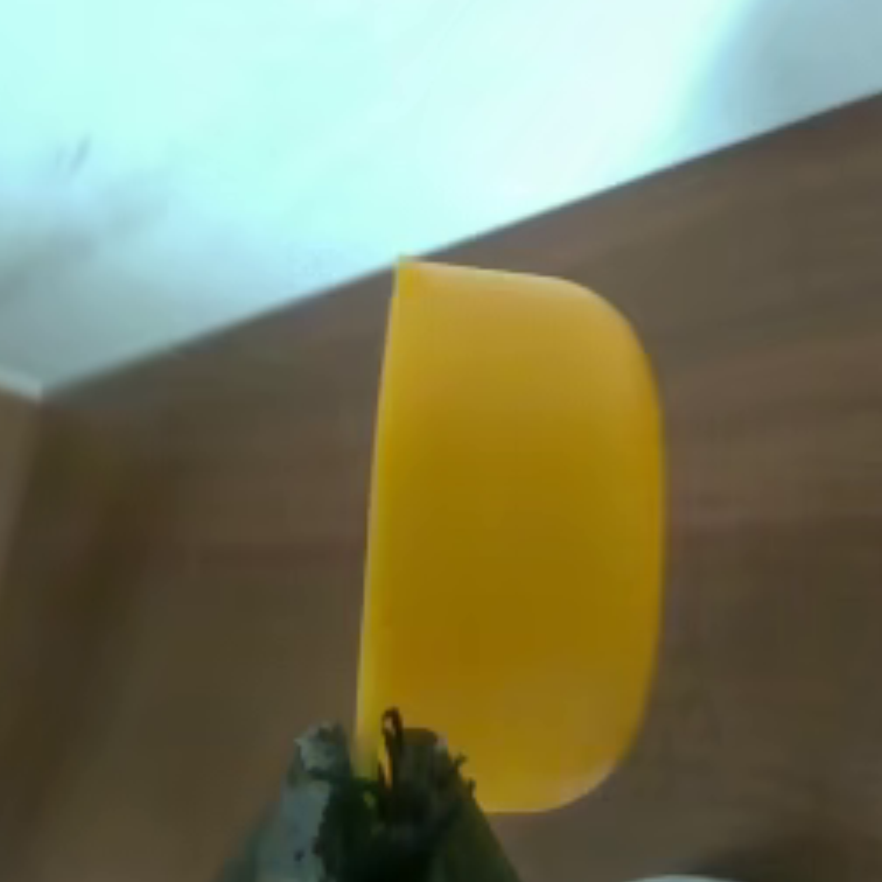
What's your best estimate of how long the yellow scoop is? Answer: 0.060 metres.
